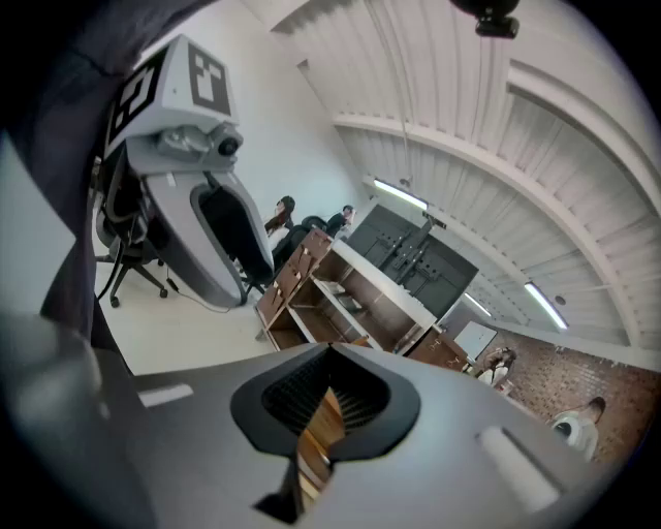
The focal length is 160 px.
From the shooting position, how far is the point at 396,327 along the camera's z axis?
3.546 feet

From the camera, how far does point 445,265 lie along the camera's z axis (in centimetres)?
117.4

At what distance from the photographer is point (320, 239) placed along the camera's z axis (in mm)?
1095

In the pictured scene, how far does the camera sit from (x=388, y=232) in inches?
57.43

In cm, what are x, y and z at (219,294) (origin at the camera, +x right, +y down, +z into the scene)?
(-7.0, 1.9, 8.5)

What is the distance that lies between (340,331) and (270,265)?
1.256m

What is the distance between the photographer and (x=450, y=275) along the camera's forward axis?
3.742 feet

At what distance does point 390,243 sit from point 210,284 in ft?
4.802

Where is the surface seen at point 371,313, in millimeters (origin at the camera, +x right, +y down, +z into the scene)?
(316, 395, 1193)

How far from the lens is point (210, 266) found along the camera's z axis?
0.081 m

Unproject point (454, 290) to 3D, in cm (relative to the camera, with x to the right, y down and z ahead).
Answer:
(103.8, 22.4, 110.5)

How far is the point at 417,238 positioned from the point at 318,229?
864mm

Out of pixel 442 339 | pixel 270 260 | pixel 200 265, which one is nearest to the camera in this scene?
pixel 200 265

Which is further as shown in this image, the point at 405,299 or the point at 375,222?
the point at 375,222

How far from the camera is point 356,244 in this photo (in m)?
1.601

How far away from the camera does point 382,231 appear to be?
4.826ft

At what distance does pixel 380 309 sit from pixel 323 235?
71.8 cm

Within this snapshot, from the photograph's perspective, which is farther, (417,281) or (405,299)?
(417,281)

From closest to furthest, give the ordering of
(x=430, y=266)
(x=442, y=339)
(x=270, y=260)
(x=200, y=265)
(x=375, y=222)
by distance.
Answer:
(x=200, y=265), (x=270, y=260), (x=442, y=339), (x=430, y=266), (x=375, y=222)

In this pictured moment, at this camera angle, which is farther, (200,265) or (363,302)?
(363,302)

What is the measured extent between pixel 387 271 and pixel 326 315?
68.0 cm

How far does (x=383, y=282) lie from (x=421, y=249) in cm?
73.8

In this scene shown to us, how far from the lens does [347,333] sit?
4.041 ft
